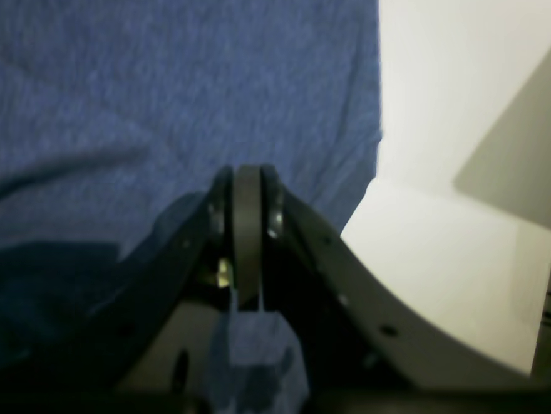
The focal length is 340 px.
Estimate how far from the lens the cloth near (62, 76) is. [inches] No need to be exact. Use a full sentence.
The depth of the cloth near (62, 76) is 5 in.
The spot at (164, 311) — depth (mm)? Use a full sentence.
From the viewpoint of this photo, the spot at (164, 311) is 62 mm away.
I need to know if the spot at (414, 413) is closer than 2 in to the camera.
yes
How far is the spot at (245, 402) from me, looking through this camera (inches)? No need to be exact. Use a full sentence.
Relative to the camera, the spot at (245, 402) sits at a depth of 7 in.
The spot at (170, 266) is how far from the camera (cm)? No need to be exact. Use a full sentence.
The spot at (170, 266) appears at a camera distance of 7 cm.
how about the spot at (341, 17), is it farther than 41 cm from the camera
no
